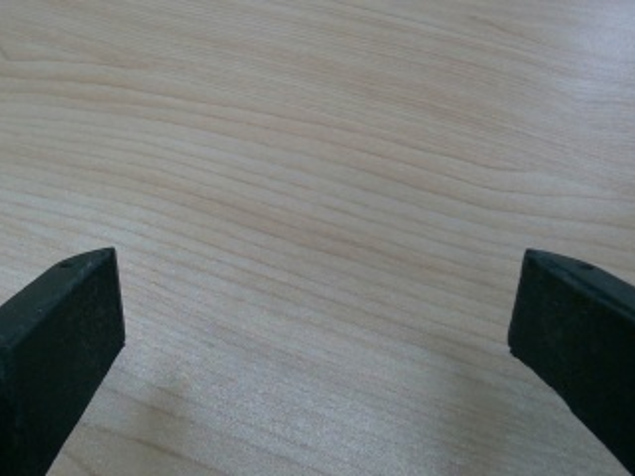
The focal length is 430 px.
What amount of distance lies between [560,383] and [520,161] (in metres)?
0.094

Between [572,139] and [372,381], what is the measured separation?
12.0 centimetres

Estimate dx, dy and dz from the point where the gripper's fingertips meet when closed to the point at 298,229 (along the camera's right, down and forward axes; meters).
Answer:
(-0.004, -0.009, 0.023)

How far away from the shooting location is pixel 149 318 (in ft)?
0.378

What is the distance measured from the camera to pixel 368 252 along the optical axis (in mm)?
132

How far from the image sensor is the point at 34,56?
183mm

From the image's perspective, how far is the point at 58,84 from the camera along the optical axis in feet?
0.565

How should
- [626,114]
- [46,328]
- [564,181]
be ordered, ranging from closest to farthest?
[46,328], [564,181], [626,114]

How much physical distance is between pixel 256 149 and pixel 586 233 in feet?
0.359

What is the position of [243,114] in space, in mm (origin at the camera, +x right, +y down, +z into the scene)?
(-29, -48, 165)

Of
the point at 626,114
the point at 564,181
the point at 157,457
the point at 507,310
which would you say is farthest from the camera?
the point at 626,114

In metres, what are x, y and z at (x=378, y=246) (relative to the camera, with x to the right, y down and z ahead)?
(0.018, 0.003, 0.133)

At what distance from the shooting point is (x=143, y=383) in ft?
0.344

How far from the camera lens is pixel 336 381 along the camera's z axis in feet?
0.358

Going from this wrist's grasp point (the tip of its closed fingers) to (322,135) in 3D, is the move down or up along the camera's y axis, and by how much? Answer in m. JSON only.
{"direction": "up", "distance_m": 0.044}

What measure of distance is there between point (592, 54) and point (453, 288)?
142 mm

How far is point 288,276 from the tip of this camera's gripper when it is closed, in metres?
0.015

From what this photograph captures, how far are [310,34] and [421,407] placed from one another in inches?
6.53

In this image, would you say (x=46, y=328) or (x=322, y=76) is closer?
(x=46, y=328)

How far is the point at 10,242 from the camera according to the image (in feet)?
0.414

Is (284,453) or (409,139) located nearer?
(284,453)

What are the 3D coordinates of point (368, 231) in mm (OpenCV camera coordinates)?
(15, -2, 136)

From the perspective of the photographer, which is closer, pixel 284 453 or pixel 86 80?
pixel 284 453

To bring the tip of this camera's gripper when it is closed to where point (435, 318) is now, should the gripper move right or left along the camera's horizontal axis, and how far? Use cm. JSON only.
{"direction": "right", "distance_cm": 3.4}

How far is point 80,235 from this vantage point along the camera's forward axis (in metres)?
0.129

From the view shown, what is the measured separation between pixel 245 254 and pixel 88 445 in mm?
63

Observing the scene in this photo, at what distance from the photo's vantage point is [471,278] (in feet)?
0.421
